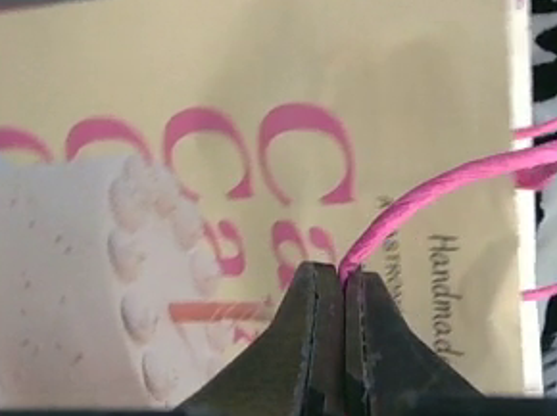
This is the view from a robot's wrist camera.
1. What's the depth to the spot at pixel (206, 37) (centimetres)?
18.0 cm
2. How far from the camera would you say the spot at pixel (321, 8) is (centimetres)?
16.6 cm
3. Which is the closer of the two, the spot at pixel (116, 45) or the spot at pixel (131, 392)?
The spot at pixel (116, 45)
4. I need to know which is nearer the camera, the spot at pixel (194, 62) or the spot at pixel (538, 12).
The spot at pixel (194, 62)
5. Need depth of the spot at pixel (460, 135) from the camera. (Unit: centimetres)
16.0 cm
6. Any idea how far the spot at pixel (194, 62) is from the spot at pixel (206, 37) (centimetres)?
0.7 cm
